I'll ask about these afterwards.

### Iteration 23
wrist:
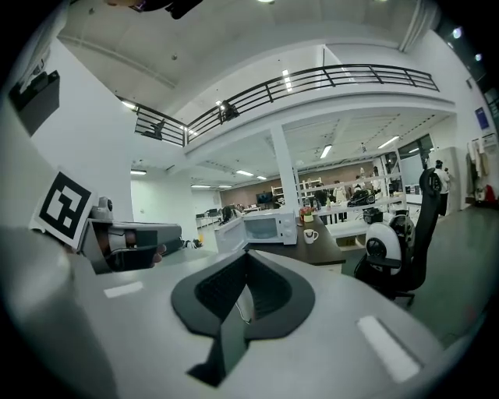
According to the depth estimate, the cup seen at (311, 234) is 0.75 m from the camera.
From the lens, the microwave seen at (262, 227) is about 0.98 m away.
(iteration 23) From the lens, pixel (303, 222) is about 1.30 m away.

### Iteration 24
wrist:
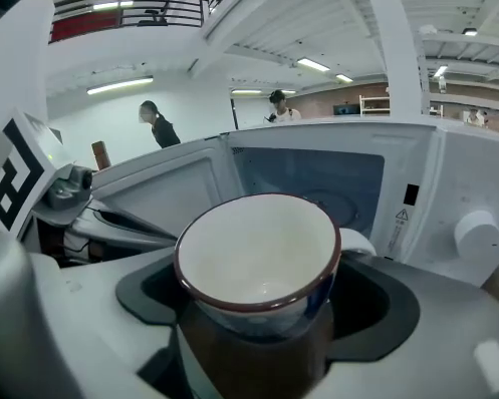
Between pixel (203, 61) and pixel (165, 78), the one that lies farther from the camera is pixel (165, 78).
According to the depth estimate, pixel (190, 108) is 2.99 m from the camera.
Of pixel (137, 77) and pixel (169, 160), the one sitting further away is pixel (137, 77).

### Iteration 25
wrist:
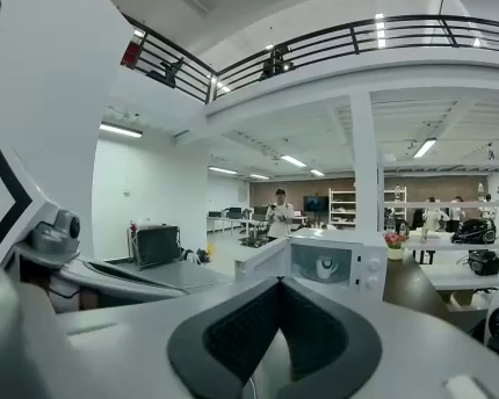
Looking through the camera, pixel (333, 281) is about 0.67 m away.
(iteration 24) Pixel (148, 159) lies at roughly 0.21 m from the camera.
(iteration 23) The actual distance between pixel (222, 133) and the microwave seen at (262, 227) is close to 2.12 m.
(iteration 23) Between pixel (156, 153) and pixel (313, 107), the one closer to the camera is pixel (313, 107).
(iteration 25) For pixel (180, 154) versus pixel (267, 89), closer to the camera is pixel (267, 89).
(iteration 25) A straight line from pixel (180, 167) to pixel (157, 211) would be 1.10 m long.
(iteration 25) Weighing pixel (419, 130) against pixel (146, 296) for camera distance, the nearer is pixel (146, 296).
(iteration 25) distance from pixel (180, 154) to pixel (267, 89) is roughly 2.64 m
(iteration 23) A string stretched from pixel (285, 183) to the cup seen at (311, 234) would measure 1.18 m.
